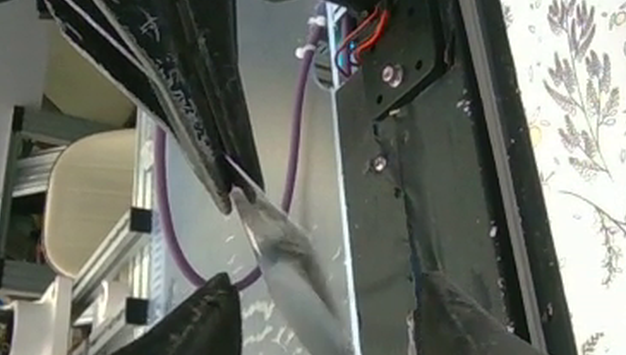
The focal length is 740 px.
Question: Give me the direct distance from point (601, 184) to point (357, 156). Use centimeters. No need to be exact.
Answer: 19

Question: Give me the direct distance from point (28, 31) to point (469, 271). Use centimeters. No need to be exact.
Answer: 231

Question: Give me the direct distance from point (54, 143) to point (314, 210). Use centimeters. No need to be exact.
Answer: 207

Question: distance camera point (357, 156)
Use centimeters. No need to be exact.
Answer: 48

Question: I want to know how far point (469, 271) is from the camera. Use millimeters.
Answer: 377

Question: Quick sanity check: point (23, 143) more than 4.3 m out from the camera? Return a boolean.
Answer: false

